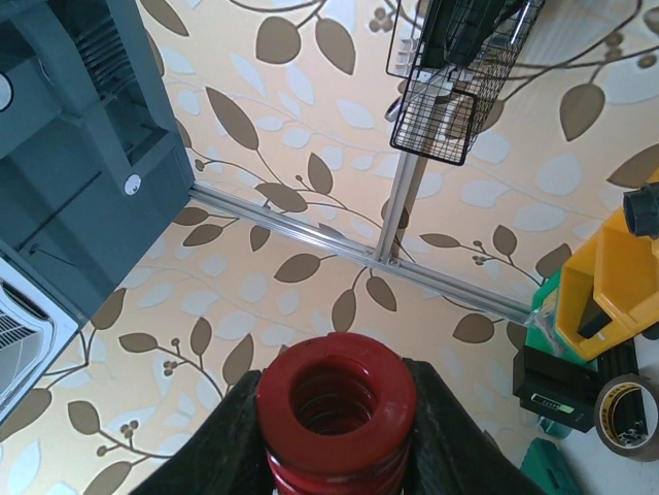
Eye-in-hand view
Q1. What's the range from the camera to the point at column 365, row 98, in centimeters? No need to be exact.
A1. approximately 63 centimeters

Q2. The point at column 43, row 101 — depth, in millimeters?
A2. approximately 1717 millimeters

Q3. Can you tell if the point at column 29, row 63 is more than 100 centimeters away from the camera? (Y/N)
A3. Y

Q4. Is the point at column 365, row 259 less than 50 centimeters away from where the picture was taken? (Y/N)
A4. N

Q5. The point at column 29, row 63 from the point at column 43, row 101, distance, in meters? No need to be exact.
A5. approximately 0.16 meters

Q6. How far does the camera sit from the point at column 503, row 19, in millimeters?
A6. approximately 341 millimeters

